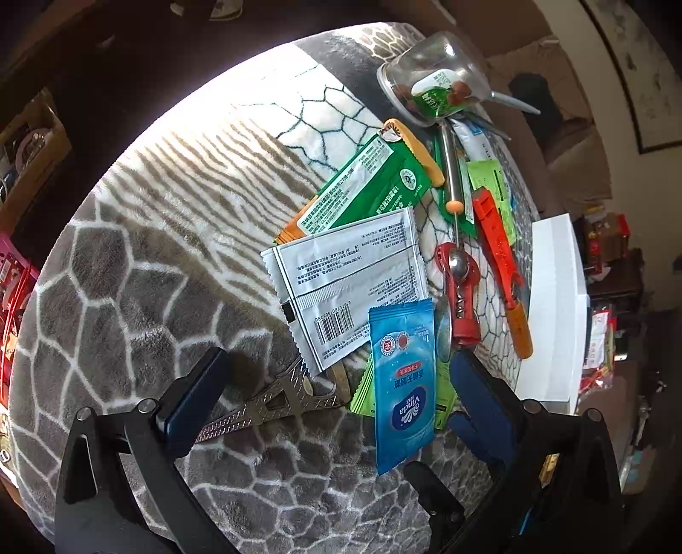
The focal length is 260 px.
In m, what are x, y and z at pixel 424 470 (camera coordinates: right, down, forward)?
(0.052, 0.119, 0.121)

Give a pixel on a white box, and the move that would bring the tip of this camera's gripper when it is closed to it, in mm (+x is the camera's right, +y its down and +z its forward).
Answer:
(552, 306), offset (373, 20, 216)

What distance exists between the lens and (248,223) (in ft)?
0.407

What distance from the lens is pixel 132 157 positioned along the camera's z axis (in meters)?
0.089

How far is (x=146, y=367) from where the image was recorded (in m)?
0.087

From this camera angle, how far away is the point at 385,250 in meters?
0.161

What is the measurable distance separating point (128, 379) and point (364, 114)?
0.766 feet

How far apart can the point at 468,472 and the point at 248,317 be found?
1.065ft

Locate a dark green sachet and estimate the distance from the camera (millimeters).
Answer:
(376, 183), 162 millimeters

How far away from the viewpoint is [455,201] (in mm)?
208

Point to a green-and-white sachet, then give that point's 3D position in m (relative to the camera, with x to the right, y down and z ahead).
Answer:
(434, 92), at (0.086, -0.165, 0.185)

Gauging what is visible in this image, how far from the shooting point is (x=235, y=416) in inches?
4.18

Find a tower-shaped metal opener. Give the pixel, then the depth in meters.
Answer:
(273, 405), 0.118 meters

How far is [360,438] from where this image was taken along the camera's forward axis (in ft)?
0.480

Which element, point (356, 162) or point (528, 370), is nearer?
point (356, 162)

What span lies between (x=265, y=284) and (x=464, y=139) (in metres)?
0.309

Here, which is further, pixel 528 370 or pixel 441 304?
pixel 528 370

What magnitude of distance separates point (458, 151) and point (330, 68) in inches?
7.28

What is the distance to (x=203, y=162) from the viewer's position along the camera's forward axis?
4.39 inches

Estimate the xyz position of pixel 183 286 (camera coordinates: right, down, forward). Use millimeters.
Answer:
(-69, 5, 102)

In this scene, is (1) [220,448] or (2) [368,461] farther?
(2) [368,461]
